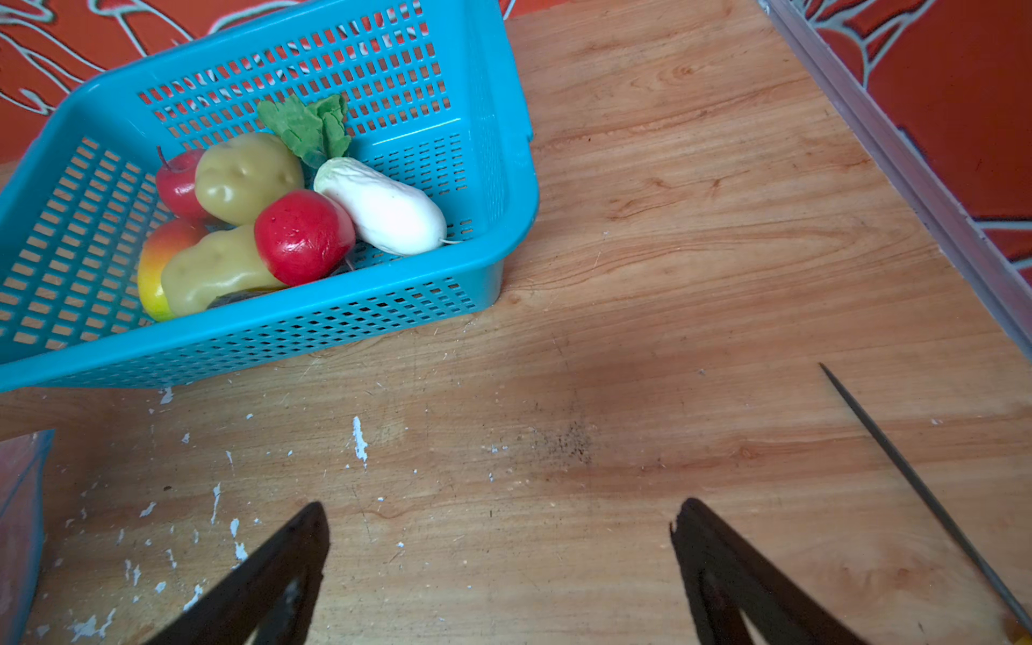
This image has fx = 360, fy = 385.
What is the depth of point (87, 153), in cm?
29.3
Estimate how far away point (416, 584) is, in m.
0.20
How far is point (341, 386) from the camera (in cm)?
25.8
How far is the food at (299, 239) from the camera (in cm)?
22.5
